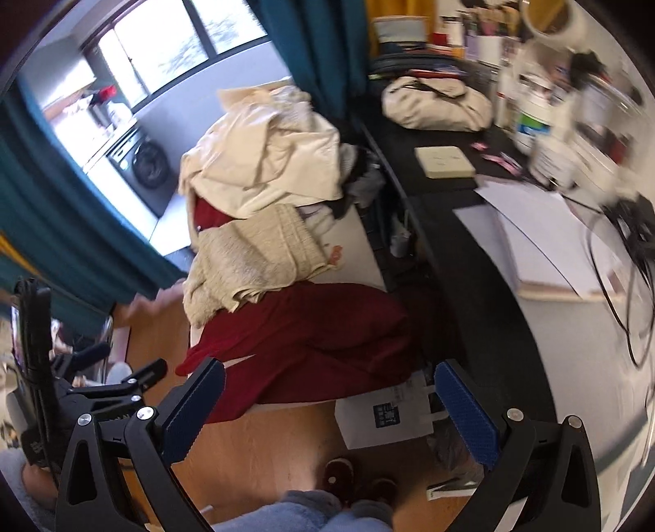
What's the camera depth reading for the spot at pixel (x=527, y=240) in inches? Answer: 11.0in
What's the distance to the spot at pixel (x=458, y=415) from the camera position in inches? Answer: 3.1in
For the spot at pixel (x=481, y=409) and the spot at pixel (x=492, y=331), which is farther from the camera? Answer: the spot at pixel (x=492, y=331)
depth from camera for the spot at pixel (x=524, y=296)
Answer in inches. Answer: 9.6in
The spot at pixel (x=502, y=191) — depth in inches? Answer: 13.1in
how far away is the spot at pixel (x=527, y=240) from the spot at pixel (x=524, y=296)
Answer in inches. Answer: 3.8in
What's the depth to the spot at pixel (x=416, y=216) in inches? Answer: 13.1in
